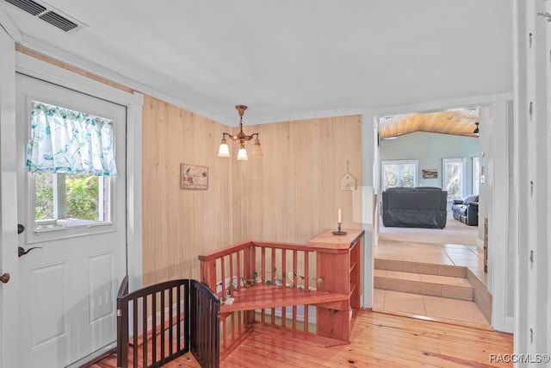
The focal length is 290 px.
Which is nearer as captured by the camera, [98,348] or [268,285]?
[98,348]

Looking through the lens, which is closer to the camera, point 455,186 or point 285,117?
point 285,117

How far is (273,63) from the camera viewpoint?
217 cm

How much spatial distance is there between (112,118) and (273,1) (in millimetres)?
1729

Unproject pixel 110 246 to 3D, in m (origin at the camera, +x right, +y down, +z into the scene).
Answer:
(-1.39, 0.52, 2.42)

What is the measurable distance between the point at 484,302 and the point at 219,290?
2923mm

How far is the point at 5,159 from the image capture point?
63.4 inches

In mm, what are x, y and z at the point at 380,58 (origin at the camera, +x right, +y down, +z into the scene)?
(760, -905, 2074)

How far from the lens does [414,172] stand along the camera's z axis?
11016mm

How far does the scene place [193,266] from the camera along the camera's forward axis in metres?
3.27

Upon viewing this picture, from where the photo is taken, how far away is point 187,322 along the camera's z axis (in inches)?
92.3

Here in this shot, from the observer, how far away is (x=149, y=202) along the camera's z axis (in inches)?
107

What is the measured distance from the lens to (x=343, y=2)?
1459mm

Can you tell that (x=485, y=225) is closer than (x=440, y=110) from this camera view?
No

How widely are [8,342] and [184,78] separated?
2102mm

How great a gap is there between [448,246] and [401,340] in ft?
10.1

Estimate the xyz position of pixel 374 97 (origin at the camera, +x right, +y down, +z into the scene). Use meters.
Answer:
(1.02, -0.88, 2.95)

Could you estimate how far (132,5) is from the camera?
58.4 inches

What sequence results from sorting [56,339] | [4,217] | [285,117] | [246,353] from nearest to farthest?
[4,217] < [56,339] < [246,353] < [285,117]

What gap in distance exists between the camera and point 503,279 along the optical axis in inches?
107

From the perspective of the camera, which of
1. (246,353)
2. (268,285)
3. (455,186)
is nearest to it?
(246,353)

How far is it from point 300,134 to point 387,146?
8.83 m

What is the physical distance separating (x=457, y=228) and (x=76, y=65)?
8.06 m
